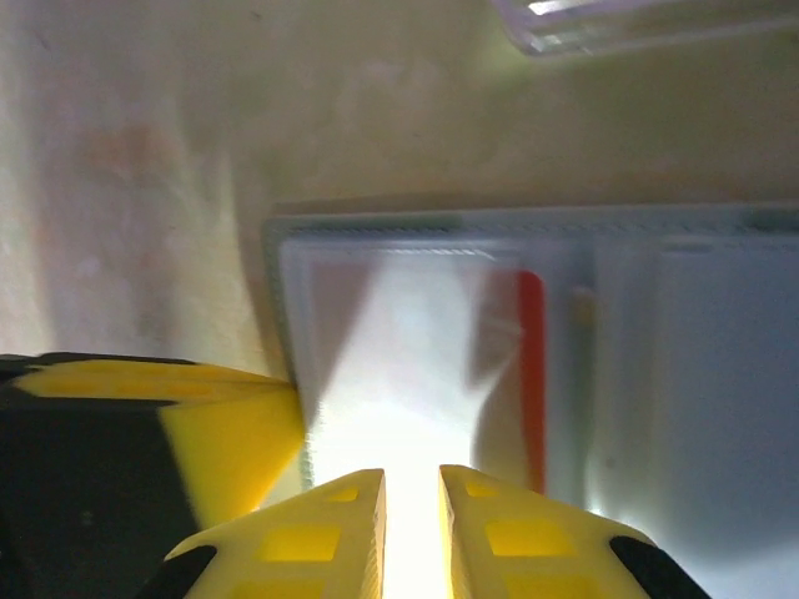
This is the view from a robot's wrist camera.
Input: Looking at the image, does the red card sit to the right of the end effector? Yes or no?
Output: yes
